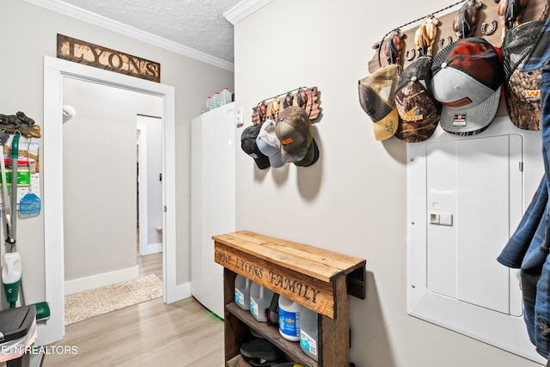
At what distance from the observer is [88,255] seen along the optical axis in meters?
2.85

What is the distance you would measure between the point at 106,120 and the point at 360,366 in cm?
341

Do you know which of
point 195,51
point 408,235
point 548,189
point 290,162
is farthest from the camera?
point 195,51

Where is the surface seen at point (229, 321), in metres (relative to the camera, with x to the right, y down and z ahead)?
(-0.28, 0.87, 1.60)

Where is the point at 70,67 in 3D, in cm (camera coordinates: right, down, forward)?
(-157, -89, 194)

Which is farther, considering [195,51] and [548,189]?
[195,51]

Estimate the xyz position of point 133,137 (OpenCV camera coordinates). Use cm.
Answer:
(-179, -58, 321)

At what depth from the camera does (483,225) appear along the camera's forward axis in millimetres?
879

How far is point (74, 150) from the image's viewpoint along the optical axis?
9.05 feet

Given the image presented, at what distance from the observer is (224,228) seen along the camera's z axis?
6.81 ft

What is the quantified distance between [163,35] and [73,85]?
1.28 metres

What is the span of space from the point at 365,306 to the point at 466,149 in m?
0.82

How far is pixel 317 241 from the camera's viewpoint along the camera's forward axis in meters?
1.41

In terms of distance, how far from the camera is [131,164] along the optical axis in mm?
3195

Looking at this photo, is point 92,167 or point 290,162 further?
point 92,167

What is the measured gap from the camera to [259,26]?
1.78 m

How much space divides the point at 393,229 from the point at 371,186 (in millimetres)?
207

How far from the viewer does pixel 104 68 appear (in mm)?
2107

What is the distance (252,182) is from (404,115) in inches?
43.3

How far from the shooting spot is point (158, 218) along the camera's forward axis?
415 centimetres

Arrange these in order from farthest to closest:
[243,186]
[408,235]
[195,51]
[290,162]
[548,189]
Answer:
[195,51], [243,186], [290,162], [408,235], [548,189]

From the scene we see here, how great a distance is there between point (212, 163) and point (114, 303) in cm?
172

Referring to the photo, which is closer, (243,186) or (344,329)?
(344,329)
